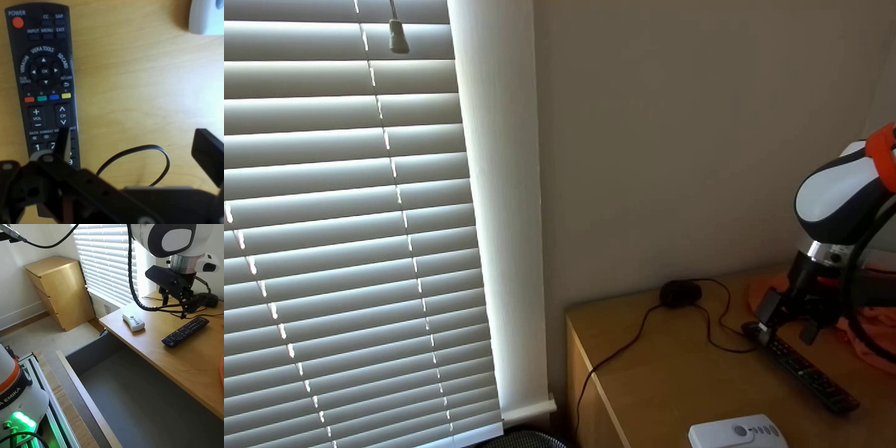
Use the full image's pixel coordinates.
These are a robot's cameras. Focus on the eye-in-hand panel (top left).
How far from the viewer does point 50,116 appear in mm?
199

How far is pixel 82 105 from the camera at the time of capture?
23.3 centimetres

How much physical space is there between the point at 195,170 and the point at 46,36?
0.241 metres

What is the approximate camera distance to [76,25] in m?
0.207

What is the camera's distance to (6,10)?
0.540ft

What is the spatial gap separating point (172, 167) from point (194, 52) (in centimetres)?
13.8

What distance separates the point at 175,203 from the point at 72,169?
0.043 m

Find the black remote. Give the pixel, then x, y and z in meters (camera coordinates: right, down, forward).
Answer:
[46,89], at (-0.056, -0.019, 0.191)

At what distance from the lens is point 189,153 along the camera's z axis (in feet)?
0.953

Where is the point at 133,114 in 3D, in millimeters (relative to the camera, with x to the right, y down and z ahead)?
(23, 3, 252)

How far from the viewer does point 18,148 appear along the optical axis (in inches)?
9.03

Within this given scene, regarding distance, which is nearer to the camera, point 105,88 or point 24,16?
point 24,16

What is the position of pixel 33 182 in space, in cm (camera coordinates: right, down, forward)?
(-3.9, 3.5, 10.9)

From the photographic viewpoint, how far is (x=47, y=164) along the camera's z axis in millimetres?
107

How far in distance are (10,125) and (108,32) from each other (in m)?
0.132

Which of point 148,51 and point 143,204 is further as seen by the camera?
point 148,51

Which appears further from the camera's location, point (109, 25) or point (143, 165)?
point (143, 165)

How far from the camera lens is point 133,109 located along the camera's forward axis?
0.251 meters
